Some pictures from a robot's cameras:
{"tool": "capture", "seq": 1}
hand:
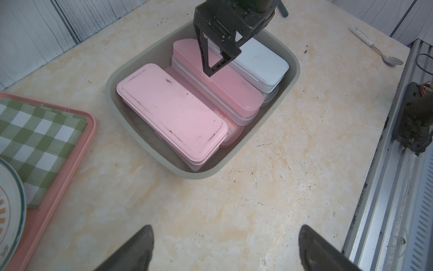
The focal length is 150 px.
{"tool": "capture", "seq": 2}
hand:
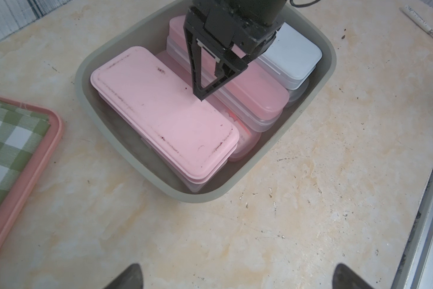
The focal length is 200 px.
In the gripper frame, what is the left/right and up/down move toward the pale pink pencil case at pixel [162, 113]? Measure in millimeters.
Needs 87 mm to the left and 17 mm up to point at the pale pink pencil case at pixel [162, 113].
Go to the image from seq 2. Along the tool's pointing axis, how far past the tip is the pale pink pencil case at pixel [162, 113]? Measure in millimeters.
188 mm more.
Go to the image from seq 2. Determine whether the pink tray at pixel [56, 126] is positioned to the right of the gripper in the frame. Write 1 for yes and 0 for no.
0
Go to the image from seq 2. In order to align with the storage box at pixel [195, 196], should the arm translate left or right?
Should be left.
